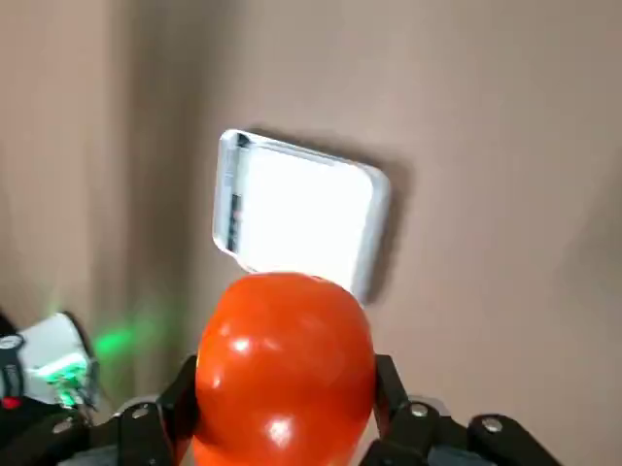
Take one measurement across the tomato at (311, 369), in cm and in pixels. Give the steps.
Physical size ≈ 6.2 cm
Edges: (196, 369), (374, 369)
Size in the image = 374 − 196 = 178 px
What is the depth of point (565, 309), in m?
0.280
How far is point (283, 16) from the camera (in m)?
0.362
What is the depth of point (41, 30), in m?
0.637
